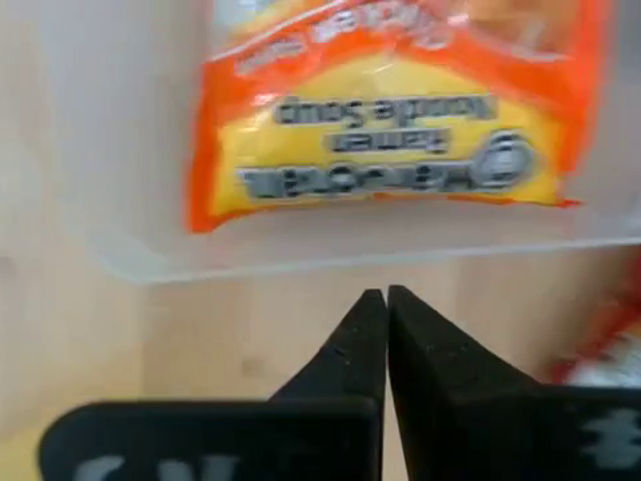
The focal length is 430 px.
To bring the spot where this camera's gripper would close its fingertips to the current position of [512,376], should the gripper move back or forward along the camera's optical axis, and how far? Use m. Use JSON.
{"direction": "back", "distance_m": 0.047}

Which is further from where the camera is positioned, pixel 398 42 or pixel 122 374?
pixel 122 374

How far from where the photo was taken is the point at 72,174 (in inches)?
7.40

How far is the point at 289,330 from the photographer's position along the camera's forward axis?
0.201m

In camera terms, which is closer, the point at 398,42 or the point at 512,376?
the point at 512,376

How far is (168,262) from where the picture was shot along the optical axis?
0.194 metres

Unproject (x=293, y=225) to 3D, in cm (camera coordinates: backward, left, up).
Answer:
(-19.1, 1.2, 0.7)

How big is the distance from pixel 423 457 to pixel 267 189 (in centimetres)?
9.4

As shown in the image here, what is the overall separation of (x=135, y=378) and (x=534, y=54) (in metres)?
0.210

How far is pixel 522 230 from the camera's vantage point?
18.9cm

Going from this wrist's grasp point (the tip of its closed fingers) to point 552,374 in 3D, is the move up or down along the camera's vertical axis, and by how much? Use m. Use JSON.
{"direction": "down", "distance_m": 0.044}

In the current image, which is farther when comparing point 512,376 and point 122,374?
point 122,374

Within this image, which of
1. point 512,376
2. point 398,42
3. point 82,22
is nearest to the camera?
point 512,376

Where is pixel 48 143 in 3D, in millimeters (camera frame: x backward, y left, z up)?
(-186, 114, 41)

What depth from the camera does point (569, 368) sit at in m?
0.185

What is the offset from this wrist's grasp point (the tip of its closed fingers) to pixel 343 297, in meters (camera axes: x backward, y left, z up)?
(-0.089, 0.005, -0.007)

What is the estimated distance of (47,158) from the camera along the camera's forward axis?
0.187 m

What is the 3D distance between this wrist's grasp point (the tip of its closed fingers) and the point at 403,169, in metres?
0.053

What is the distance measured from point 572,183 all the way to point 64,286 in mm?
232

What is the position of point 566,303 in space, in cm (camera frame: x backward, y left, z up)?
(-19.9, -11.7, -3.0)

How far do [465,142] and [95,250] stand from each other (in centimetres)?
16.0

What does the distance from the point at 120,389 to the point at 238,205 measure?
12.1 cm

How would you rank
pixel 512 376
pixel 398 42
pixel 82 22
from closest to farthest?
pixel 512 376, pixel 398 42, pixel 82 22

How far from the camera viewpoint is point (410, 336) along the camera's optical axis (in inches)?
3.03

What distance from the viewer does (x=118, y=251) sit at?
19.4 centimetres

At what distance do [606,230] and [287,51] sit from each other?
0.161 metres

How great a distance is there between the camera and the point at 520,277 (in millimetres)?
197
